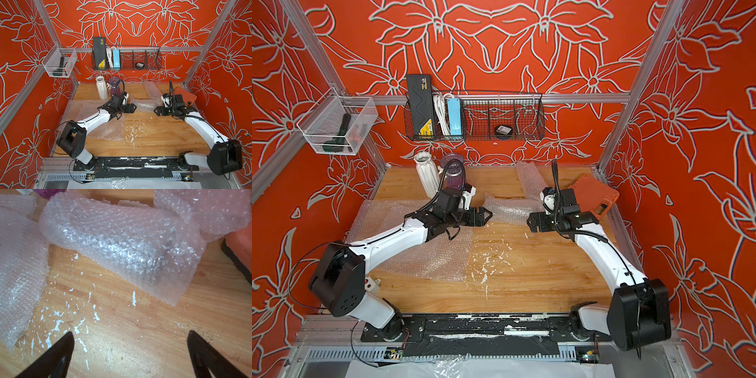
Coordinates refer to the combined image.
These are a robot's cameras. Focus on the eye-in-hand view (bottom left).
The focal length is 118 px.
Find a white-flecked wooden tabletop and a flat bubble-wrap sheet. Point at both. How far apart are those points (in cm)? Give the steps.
White-flecked wooden tabletop: pixel (148, 322), depth ≈ 22.5 cm
Flat bubble-wrap sheet: pixel (3, 269), depth ≈ 35.4 cm
Offset in the image plane ≈ 42.9 cm
Depth offset = 35.4 - 22.5 = 12.9 cm
Total distance = √(offset in the image plane² + depth offset²) = √(42.9² + 12.9²) = 44.8 cm
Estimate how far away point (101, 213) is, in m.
0.181
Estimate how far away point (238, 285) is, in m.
0.199
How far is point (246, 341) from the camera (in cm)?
18.4
